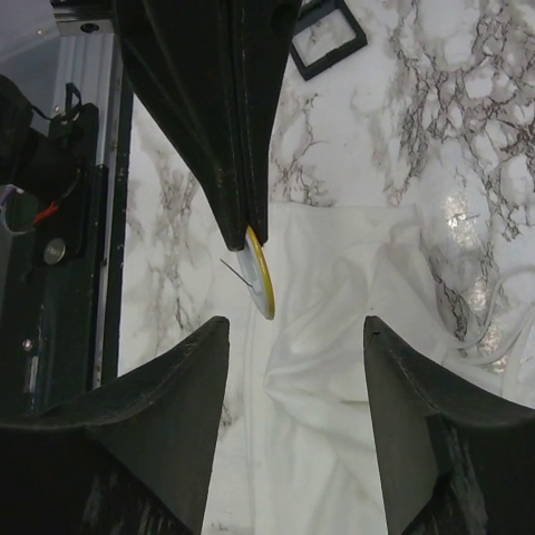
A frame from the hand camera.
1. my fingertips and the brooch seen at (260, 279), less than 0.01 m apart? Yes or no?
no
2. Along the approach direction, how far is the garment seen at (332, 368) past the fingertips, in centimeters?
approx. 5.8 cm
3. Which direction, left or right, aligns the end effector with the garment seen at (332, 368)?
right
